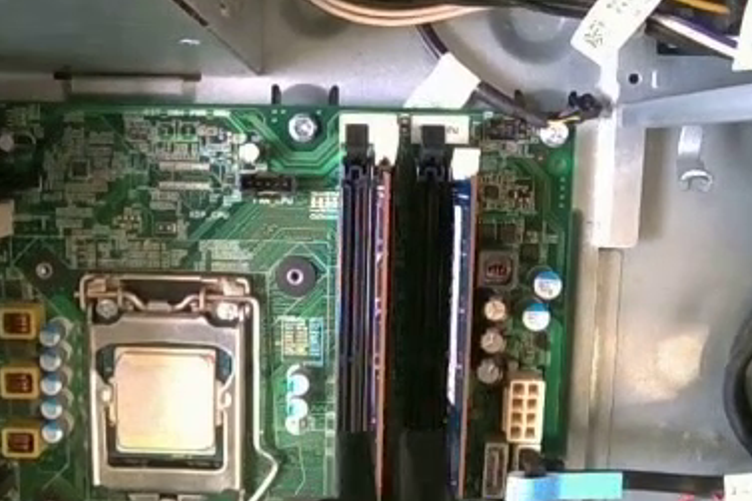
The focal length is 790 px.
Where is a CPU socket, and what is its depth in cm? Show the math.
Location: (174, 340)
Endpoints: (170, 276), (170, 494)
Span in the image = 494 - 276 = 218 px
Real span ≈ 6.6 cm
Distance = focal length · real span / span in the image = 790 · 6.6 / 218 = 23.9 cm
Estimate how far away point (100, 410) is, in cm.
23.5
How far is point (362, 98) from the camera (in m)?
0.24
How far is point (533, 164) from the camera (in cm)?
22.9
